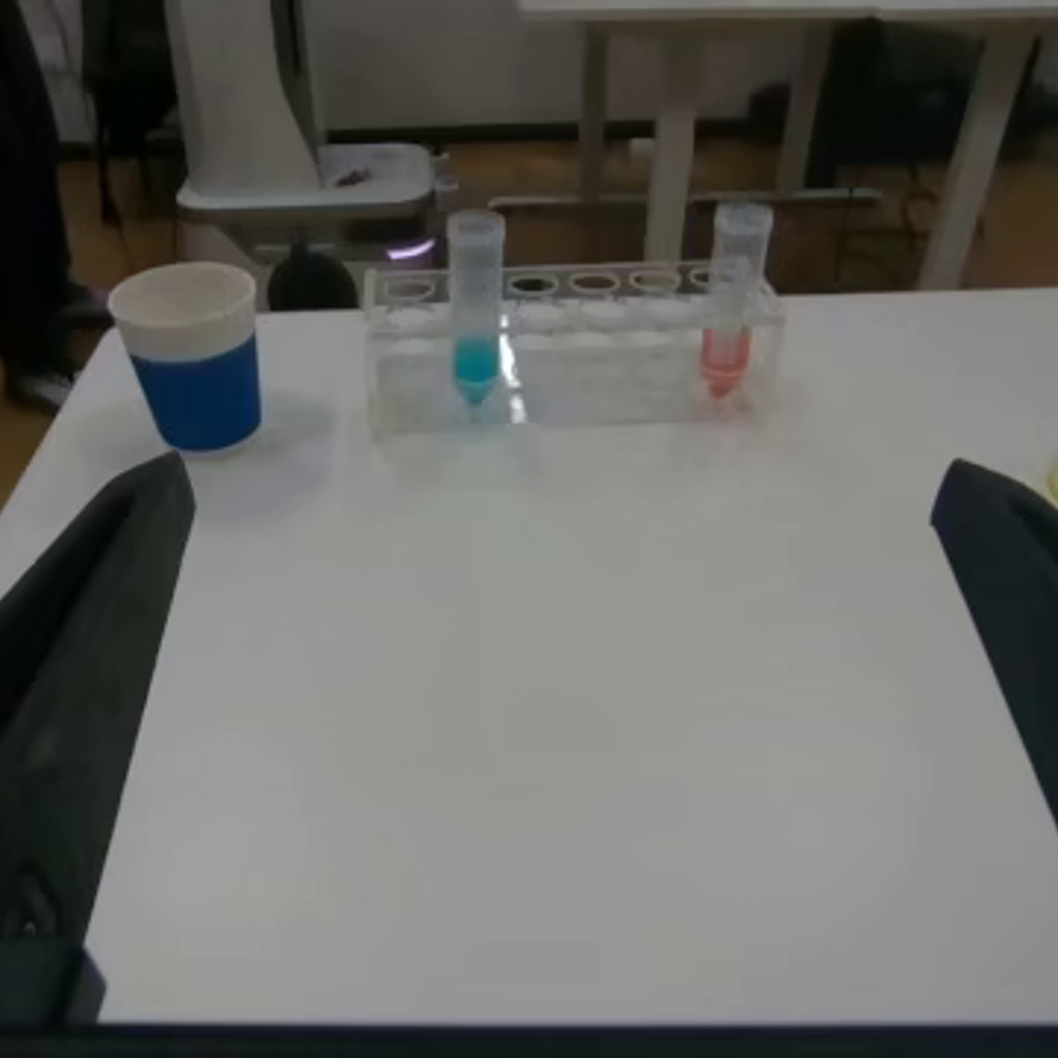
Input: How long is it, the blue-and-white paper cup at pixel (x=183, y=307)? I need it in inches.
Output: 4.0
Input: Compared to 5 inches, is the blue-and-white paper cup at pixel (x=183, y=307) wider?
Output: nope
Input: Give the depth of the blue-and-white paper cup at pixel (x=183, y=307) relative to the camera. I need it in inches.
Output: 20.8
